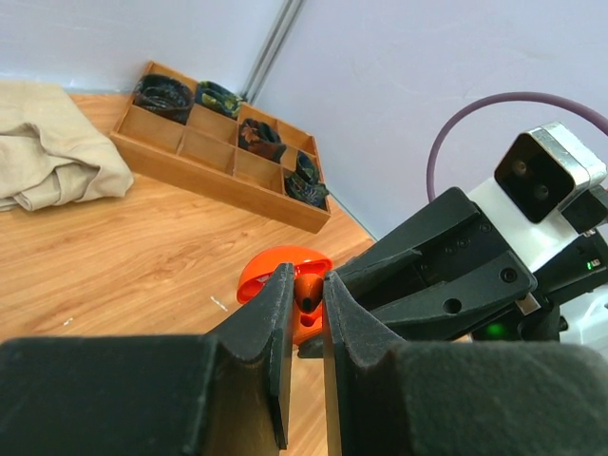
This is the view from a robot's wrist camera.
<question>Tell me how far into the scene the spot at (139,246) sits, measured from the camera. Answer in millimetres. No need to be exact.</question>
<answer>approx. 444 mm</answer>
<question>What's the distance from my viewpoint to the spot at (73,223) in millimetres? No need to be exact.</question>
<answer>approx. 418 mm</answer>
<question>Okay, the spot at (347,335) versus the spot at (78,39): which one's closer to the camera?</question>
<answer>the spot at (347,335)</answer>
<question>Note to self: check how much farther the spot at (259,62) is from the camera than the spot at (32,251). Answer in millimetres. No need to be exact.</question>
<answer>approx. 488 mm</answer>
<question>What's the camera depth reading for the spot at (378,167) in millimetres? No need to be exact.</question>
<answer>approx. 799 mm</answer>
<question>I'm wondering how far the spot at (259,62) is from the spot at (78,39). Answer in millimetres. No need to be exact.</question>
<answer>approx. 402 mm</answer>
